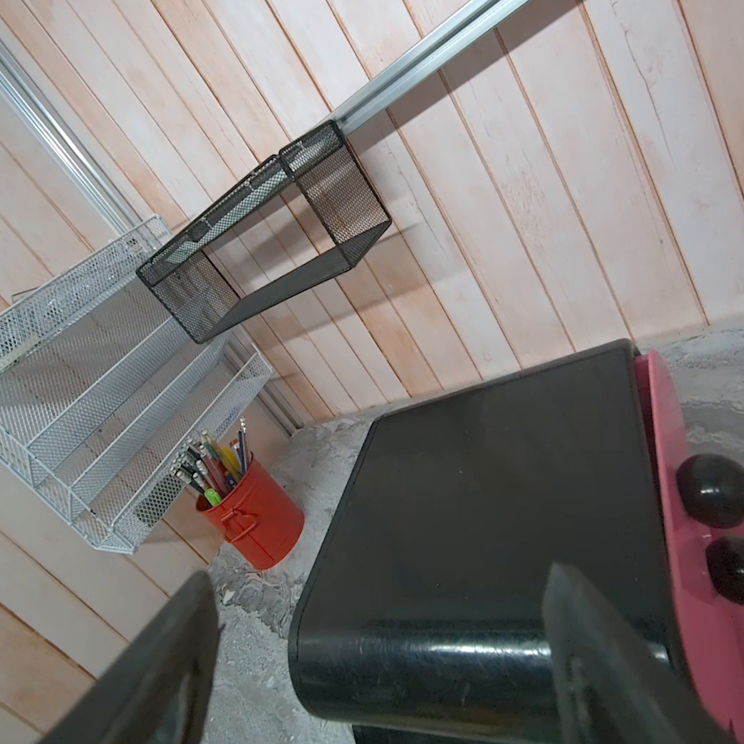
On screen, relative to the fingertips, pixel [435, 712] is lower.
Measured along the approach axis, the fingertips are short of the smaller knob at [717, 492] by 9.9 centimetres.
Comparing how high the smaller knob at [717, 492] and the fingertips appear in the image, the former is higher.
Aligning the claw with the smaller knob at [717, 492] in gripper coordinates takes 14.6 centimetres right and 7.0 centimetres down.
